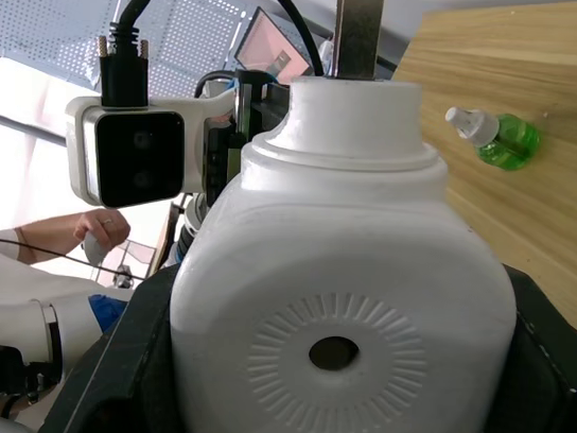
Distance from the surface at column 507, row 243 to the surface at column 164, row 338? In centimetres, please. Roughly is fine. That's roughly 35 cm.
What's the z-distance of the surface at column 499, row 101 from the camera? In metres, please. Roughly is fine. 0.42 m, roughly.
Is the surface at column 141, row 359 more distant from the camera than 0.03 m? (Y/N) Y.
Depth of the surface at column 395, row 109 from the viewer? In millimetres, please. Around 65 mm.
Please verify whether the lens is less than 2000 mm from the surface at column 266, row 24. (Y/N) Y.
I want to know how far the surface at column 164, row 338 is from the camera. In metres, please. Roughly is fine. It's 0.07 m away.
